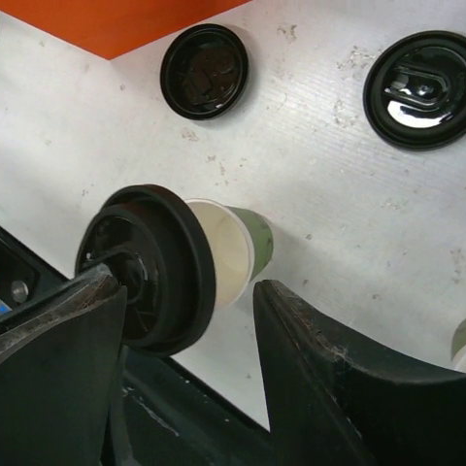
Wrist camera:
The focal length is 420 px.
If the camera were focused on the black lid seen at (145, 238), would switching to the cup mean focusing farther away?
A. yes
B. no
A.
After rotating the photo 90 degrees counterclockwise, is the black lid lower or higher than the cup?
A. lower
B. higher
A.
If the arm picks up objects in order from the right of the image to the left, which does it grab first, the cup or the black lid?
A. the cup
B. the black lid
A.
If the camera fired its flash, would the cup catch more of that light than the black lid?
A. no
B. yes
A.
